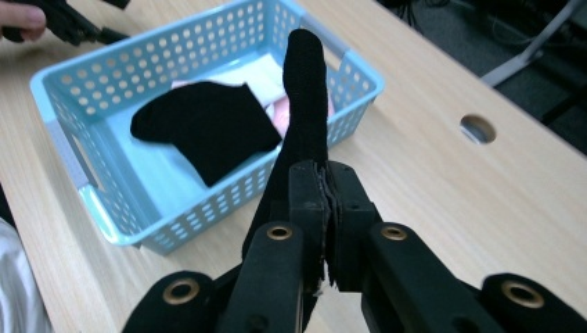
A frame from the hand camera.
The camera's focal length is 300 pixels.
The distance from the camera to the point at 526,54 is 143 centimetres.
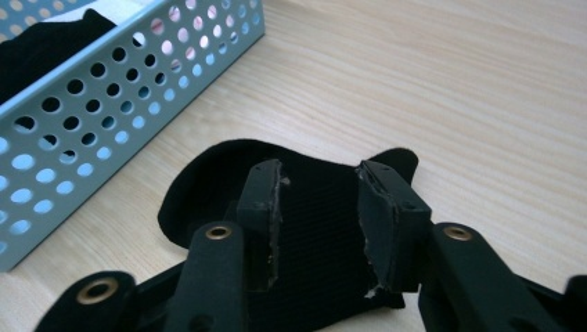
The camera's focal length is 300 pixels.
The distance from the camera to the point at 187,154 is 22 centimetres.
